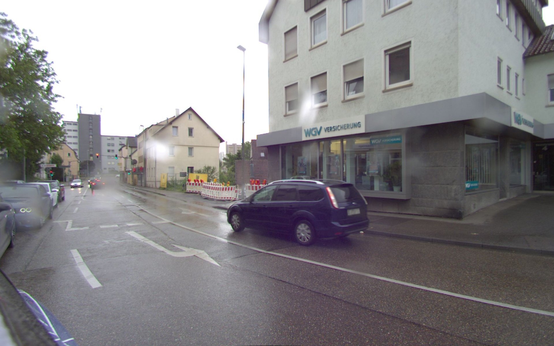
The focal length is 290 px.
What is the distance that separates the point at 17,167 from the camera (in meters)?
30.9

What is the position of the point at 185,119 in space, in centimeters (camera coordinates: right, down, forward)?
(-1300, -757, 4282)

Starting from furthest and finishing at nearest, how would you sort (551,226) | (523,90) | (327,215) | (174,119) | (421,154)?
(174,119) → (523,90) → (421,154) → (551,226) → (327,215)

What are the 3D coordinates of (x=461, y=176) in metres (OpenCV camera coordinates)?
(5.74, 0.14, 8.75)

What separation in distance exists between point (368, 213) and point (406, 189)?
4.66 m

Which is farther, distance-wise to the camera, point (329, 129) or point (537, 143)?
point (537, 143)

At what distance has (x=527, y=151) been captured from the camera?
1422 centimetres

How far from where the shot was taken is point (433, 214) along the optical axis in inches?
369

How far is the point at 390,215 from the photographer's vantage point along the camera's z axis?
20.6 ft

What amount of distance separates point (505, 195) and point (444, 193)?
540 centimetres

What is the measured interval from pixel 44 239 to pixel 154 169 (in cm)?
3664

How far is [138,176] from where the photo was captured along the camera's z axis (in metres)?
57.1

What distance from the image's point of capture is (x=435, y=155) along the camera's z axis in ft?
30.5

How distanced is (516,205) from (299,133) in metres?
8.50

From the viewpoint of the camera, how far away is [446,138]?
898cm

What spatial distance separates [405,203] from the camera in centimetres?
1007

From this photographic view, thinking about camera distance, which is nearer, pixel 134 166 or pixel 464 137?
pixel 464 137

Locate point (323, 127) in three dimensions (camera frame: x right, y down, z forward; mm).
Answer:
(2131, -1818, 12133)

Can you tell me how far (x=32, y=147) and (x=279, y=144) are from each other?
23901 mm

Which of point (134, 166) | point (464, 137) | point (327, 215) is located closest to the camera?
point (327, 215)

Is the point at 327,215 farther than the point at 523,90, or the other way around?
the point at 523,90

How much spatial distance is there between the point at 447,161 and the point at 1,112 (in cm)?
3156

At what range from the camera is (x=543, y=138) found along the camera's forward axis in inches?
549
